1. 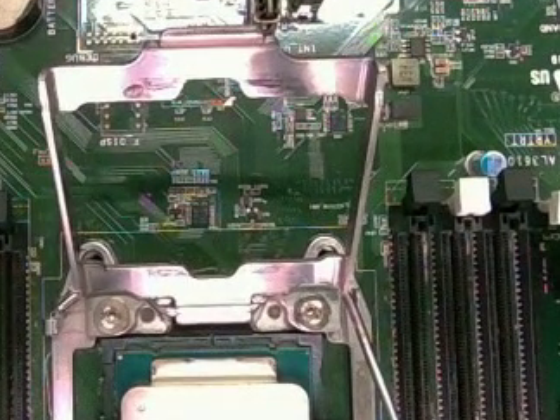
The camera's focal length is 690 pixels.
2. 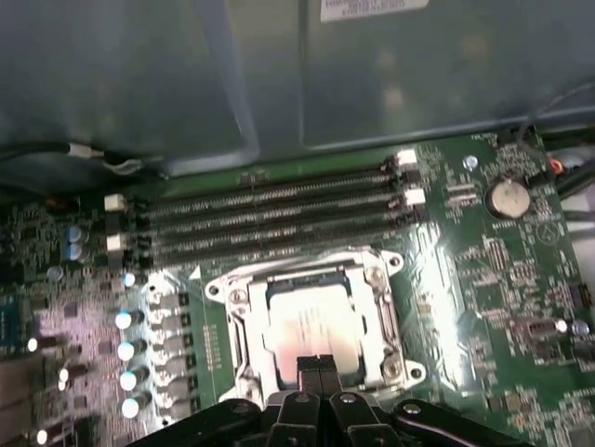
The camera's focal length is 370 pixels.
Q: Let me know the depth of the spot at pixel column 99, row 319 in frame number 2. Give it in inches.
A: 7.4 in
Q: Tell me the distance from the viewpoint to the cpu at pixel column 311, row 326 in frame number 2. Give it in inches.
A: 7.0 in
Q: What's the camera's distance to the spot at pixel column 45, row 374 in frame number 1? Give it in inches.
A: 6.2 in
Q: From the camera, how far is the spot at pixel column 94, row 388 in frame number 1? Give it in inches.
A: 6.2 in
